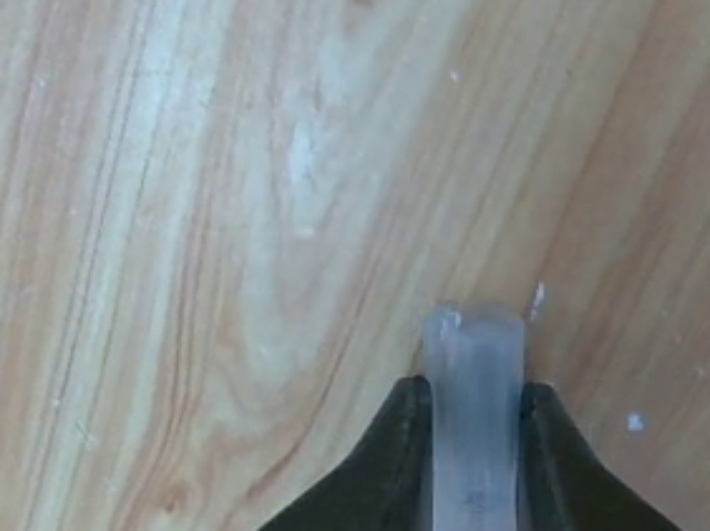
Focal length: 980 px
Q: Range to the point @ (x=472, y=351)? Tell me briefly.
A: Looks like 14.7 centimetres.
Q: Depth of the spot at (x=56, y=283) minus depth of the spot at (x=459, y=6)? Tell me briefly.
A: 2.5 centimetres more distance.
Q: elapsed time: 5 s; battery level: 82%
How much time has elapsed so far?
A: The elapsed time is 5 s.
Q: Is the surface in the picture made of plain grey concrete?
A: No, the surface has a light brown wood-grain look.
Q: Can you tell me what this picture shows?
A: A translucent, pale plastic-looking piece sits between two dark gripper fingers above a wood-grain surface with a few small white specks.
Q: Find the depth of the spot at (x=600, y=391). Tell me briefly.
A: About 14.7 centimetres.
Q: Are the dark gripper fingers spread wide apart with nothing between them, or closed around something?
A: Closed around something
